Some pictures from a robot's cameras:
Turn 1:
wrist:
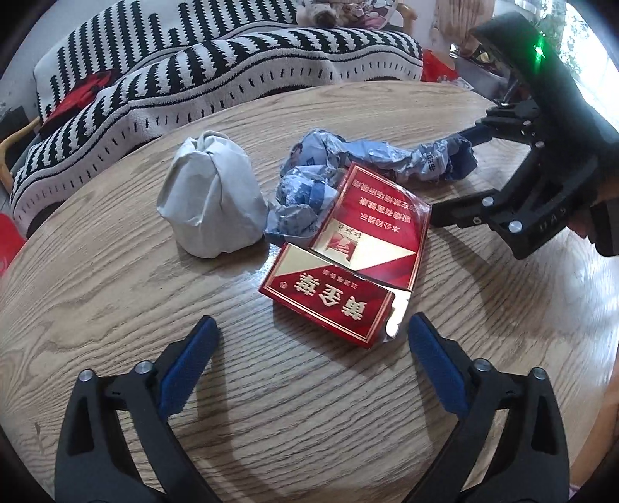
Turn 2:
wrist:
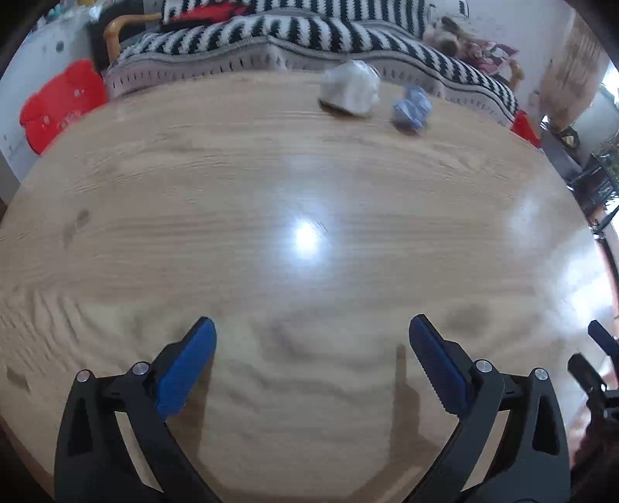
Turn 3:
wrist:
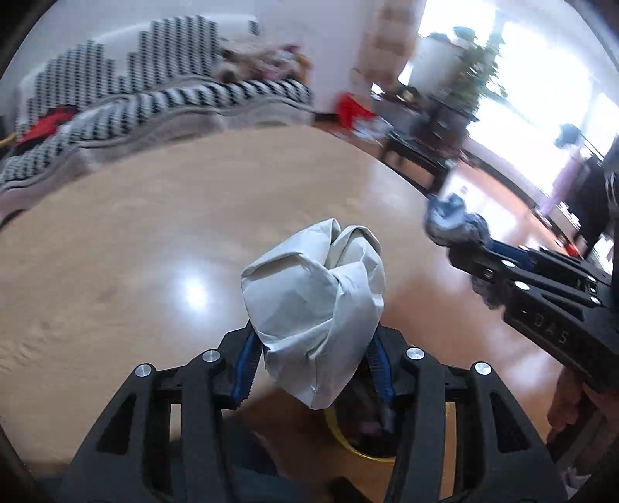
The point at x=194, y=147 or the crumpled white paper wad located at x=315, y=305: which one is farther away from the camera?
Of the two, the point at x=194, y=147 and the crumpled white paper wad located at x=315, y=305, the farther is the point at x=194, y=147.
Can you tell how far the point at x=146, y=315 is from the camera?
By my estimate, the point at x=146, y=315 is 0.199 meters from the camera.
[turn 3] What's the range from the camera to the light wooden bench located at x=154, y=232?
In camera coordinates, the light wooden bench located at x=154, y=232 has a depth of 0.274 meters.
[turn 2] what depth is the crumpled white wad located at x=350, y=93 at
The depth at the crumpled white wad located at x=350, y=93 is 0.215 meters.
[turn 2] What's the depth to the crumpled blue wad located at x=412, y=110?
The estimated depth of the crumpled blue wad located at x=412, y=110 from the camera is 0.231 meters.
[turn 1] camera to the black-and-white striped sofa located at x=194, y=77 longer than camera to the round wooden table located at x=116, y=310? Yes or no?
Yes.
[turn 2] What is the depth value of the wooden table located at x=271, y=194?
The z-distance from the camera to the wooden table located at x=271, y=194 is 0.169 meters.
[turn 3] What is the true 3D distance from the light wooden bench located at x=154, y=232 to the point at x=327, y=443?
The light wooden bench located at x=154, y=232 and the point at x=327, y=443 sit about 0.319 meters from each other.
